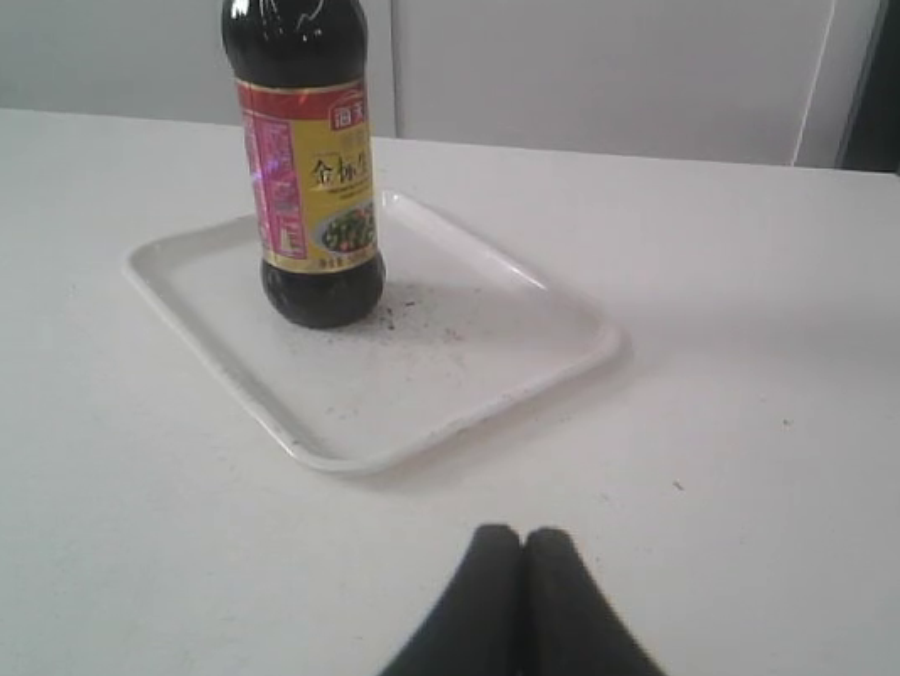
- fingertip distance (the bottle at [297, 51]) (cm): 31.7
- the tray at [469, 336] horizontal side vs hand: left
- gripper advance to level with the tray (cm): 33.5
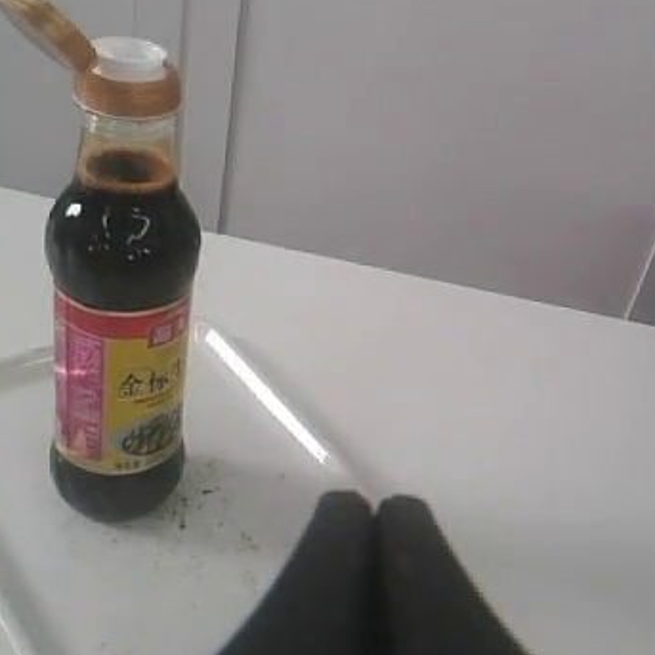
- fingertip distance (the tray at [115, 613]) (cm): 35.0
- the bottle horizontal side vs hand: left
- gripper advance to level with the bottle (cm): 27.5
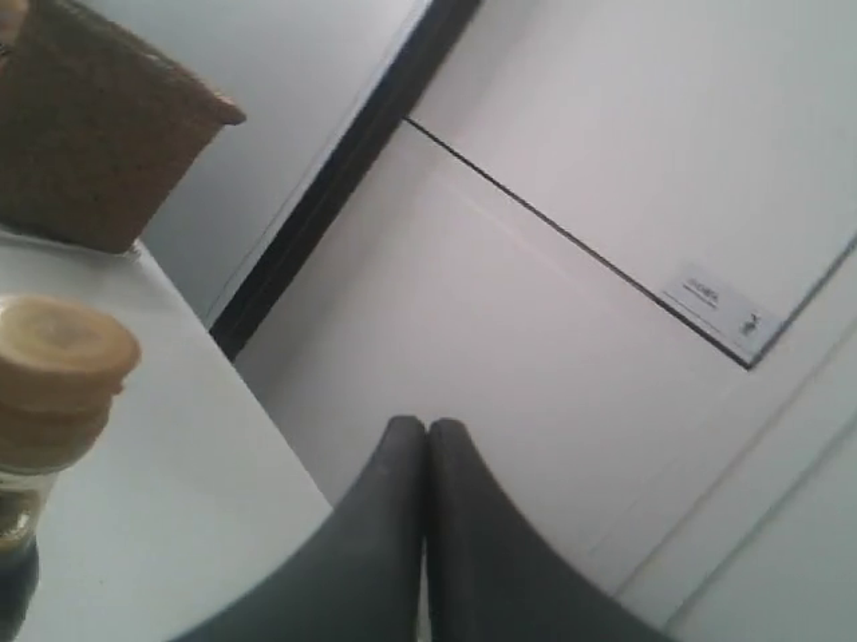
- fingertip distance (the bottle at [67, 355]) (cm): 9.1
